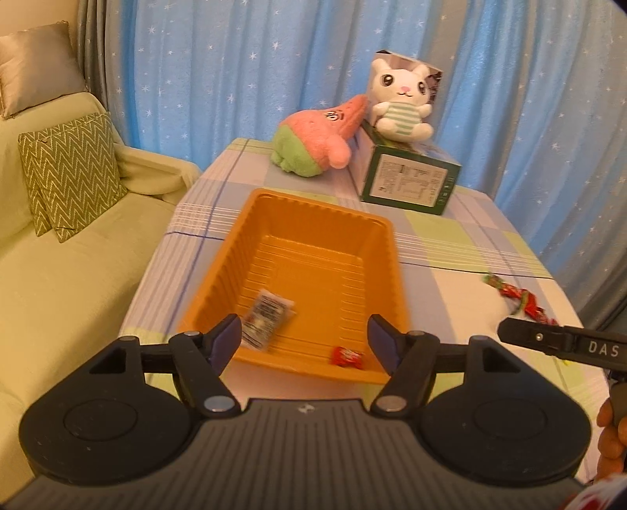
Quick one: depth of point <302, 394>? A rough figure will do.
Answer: 28 cm.
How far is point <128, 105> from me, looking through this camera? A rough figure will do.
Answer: 99 cm.
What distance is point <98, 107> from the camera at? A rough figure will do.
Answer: 88 cm.
